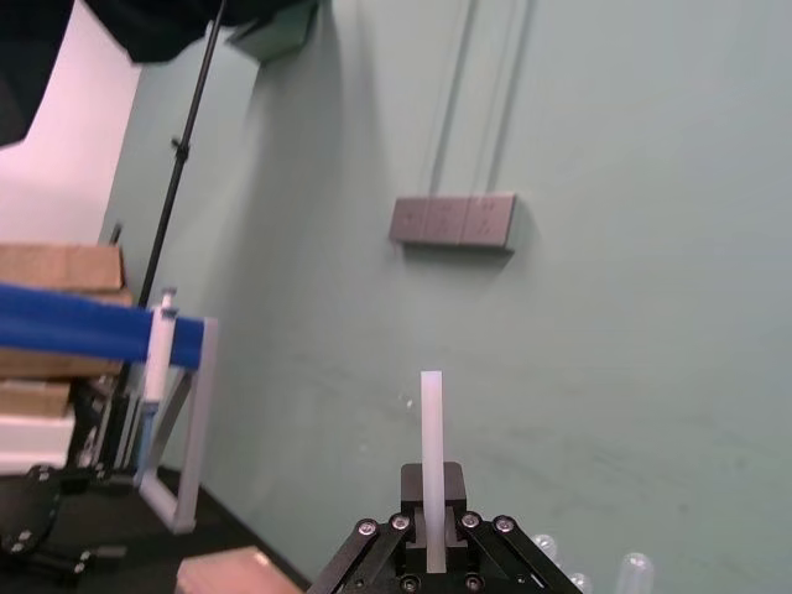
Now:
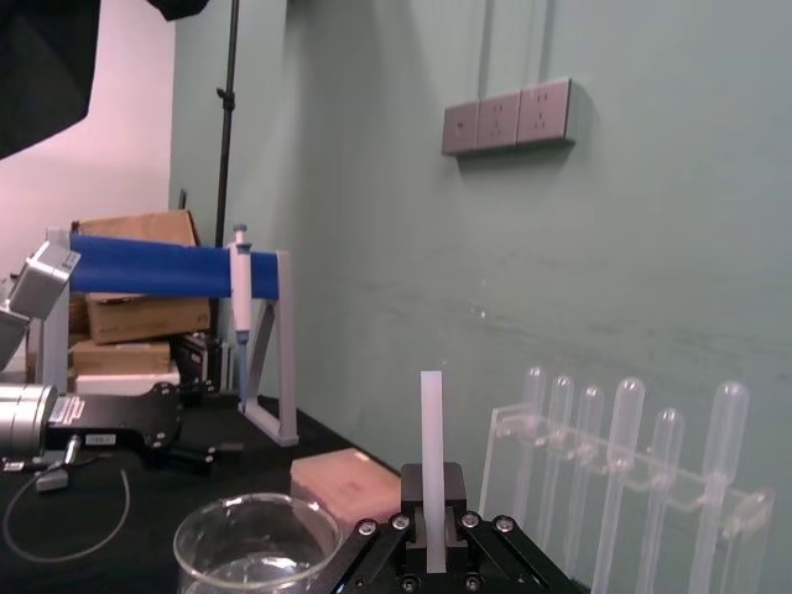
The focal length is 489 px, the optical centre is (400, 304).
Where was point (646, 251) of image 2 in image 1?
[570, 367]
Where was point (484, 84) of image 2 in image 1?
[436, 183]
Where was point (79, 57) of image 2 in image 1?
[29, 82]
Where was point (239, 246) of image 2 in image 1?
[164, 312]
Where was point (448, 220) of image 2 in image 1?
[386, 305]
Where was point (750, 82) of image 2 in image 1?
[668, 229]
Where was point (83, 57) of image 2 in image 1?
[33, 83]
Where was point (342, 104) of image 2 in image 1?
[297, 173]
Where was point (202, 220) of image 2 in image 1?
[133, 257]
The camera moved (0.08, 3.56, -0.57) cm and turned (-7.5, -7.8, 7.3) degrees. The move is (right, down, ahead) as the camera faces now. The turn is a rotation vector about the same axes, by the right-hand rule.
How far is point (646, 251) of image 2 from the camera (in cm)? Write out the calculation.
Match in image 1: (570, 367)
Lens distortion: small
Without the rotation = (570, 367) rotated by (7.5, 7.8, -7.3) degrees = (651, 277)
Disparity in y = 277 - 251 = 26 px
Pixels from centre = 277 - 304 = -27 px
Depth = (focal length * move down - pixels from centre * move ahead) / disparity = (489 * 3.56 - (-27) * (-0.57)) / 26 = (1740.84 - 15.39) / 26 = 1725.45 / 26 = 66.4 cm
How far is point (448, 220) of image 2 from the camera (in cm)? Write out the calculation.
Match in image 1: (386, 305)
Lens distortion: small
Without the rotation = (386, 305) rotated by (7.5, 7.8, -7.3) degrees = (449, 238)
Disparity in y = 238 - 220 = 18 px
Pixels from centre = 238 - 304 = -66 px
Depth = (focal length * move down - pixels from centre * move ahead) / disparity = (489 * 3.56 - (-66) * (-0.57)) / 18 = (1740.84 - 37.62) / 18 = 1703.22 / 18 = 94.6 cm
